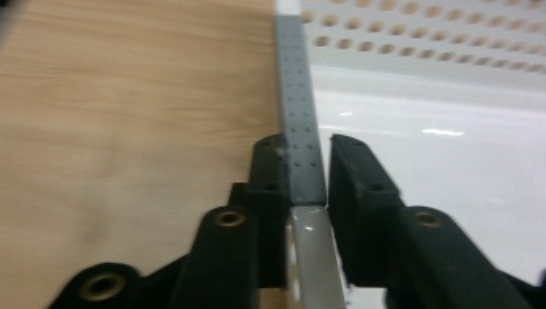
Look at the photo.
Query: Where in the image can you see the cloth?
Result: cloth not found
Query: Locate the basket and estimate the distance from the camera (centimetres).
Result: (447,34), 21.4 centimetres
